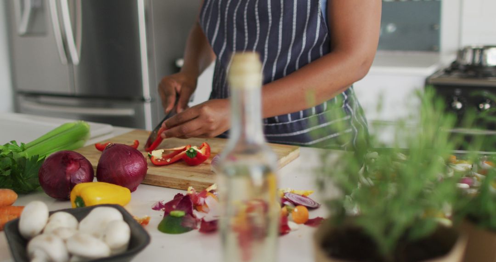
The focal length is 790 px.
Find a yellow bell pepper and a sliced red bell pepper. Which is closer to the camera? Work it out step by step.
Yellow bell pepper: at (98, 194), depth ~ 112.8 cm
Sliced red bell pepper: at (106, 144), depth ~ 151.3 cm
Depths: 112.8 < 151.3
Closer: yellow bell pepper
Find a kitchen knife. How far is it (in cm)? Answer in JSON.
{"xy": [158, 131], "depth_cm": 148.1}
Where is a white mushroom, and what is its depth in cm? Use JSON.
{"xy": [87, 246], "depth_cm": 91.5}
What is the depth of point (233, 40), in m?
1.715
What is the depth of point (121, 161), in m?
1.227
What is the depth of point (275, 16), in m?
1.626
